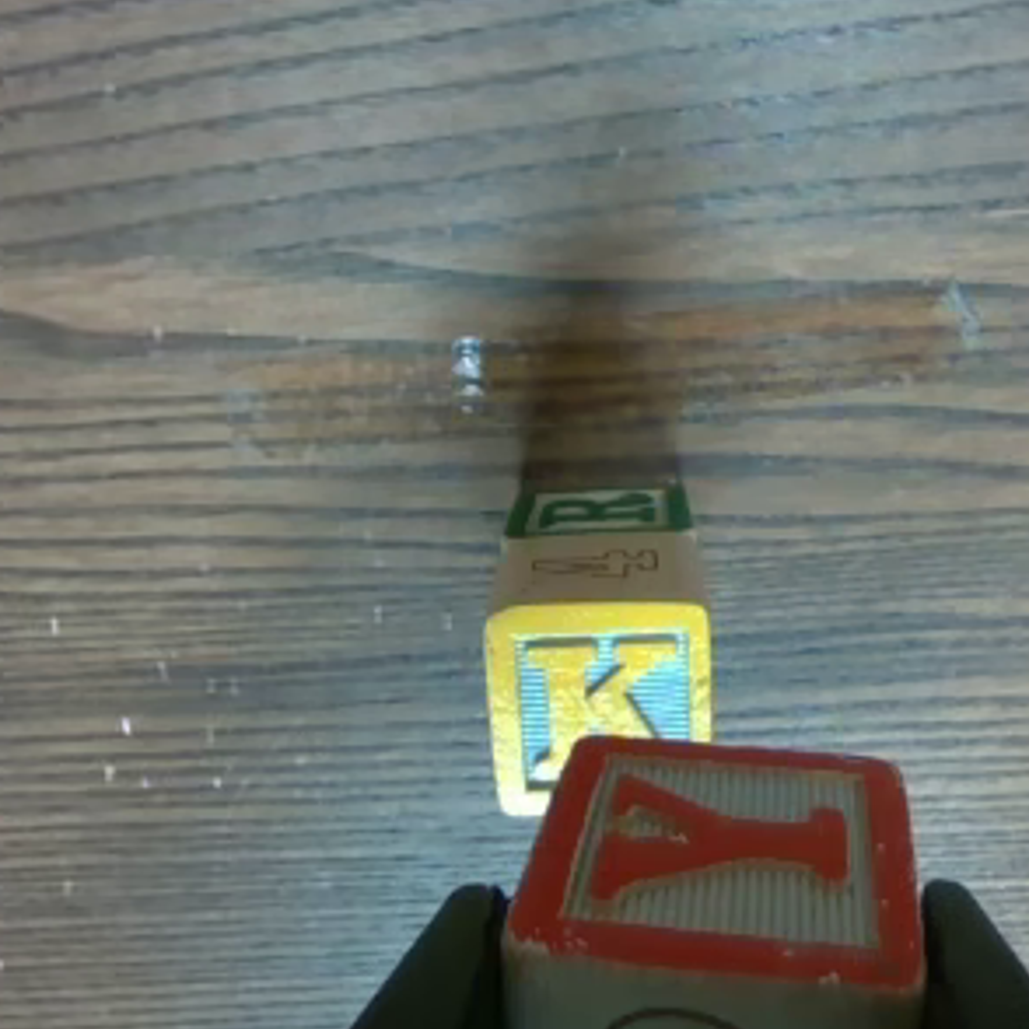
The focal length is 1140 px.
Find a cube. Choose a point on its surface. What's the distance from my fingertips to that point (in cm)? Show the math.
Where the fingertips would meet: pixel (669, 955), depth ≈ 9.5 cm
Cube: pixel (712, 929), depth ≈ 8.1 cm
Ahead = object depth − fingertip depth = 8.1 − 9.5 = -1.4 cm
Right of the fingertips ≈ 0.3 cm
Down from the fingertips ≈ -0.7 cm
Total distance = √(ahead² + right² + down²) = √((-1.4)² + 0.3² + (-0.7)²) = 1.6 cm
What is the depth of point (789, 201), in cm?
19.1
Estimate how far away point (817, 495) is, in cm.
20.7
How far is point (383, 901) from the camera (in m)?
0.228
